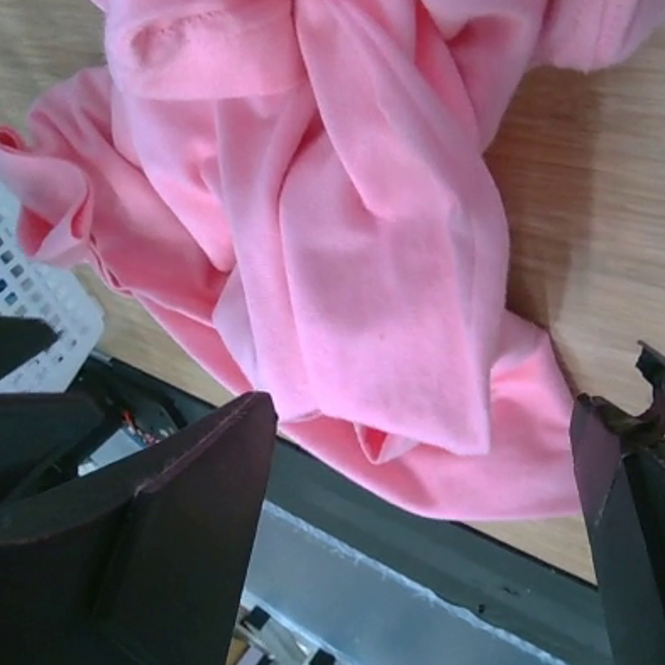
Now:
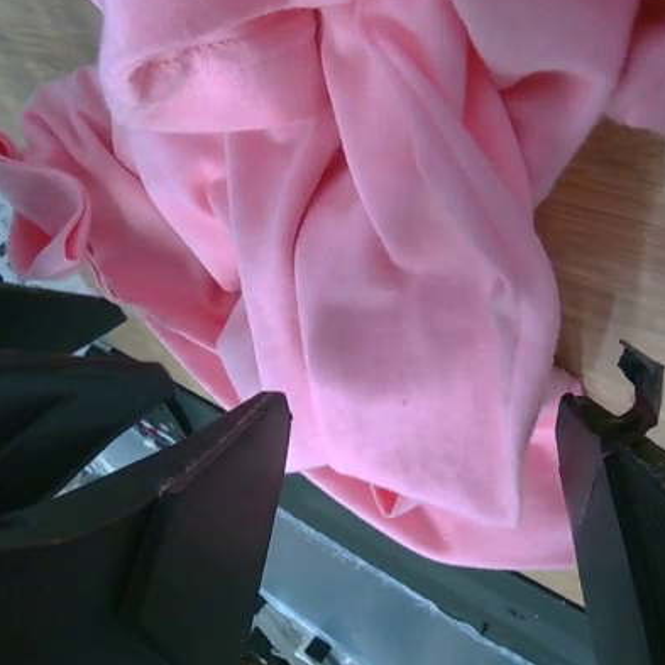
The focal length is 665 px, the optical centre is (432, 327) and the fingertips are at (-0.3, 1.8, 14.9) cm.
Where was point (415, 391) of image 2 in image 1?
[391, 325]
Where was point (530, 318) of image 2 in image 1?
[482, 239]
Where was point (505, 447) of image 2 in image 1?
[471, 367]
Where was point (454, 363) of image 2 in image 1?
[423, 297]
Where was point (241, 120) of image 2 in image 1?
[228, 87]
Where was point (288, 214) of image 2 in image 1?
[272, 173]
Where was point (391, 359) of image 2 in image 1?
[368, 297]
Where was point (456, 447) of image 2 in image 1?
[430, 378]
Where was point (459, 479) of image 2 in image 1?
[434, 409]
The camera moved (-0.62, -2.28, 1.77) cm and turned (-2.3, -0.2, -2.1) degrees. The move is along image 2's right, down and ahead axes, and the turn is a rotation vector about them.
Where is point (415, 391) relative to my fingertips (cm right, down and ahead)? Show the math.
Match in image 1: (391, 325)
Lens distortion: small
Corrected for the turn = (391, 325) rotated by (2.3, 0.2, 2.1) degrees = (394, 297)
Disparity in y = 297 - 391 = -94 px
Pixels from centre = 297 - 327 = -30 px
Depth = (focal length * move down - pixels from centre * move ahead) / disparity = (665 * (-2.28) - (-30) * 1.77) / (-94) = (-1516.2 - (-53.1)) / (-94) = -1463.1 / (-94) = 15.6 cm
Right of the camera = (x - centre x) * depth / focal length = (415 - 432) * 15.6 / 665 = -0.4 cm
Down from the camera = (y - centre y) * depth / focal length = (391 - 327) * 15.6 / 665 = 1.5 cm
Offset = (right, down, depth) - fingertips = (-0.4, 1.5, 15.6) - (-0.3, 1.8, 14.9) = (-0.1, -0.3, 0.7) cm
Between the fingers? maybe
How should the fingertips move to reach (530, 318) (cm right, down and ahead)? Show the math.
Match in image 1: (482, 239)
Lens distortion: small
Corrected for the turn = (482, 239) rotated by (2.3, 0.2, 2.1) degrees = (488, 214)
Disparity in y = 214 - 318 = -104 px
Pixels from centre = 214 - 327 = -113 px
Depth = (focal length * move down - pixels from centre * move ahead) / disparity = (665 * (-2.28) - (-113) * 1.77) / (-104) = (-1516.2 - (-200.01)) / (-104) = -1316.19 / (-104) = 12.7 cm
Right of the camera = (x - centre x) * depth / focal length = (530 - 432) * 12.7 / 665 = 1.9 cm
Down from the camera = (y - centre y) * depth / focal length = (318 - 327) * 12.7 / 665 = -0.2 cm
Offset = (right, down, depth) - fingertips = (1.9, -0.2, 12.7) - (-0.3, 1.8, 14.9) = (2.2, -2.0, -2.2) cm
Between the fingers? no
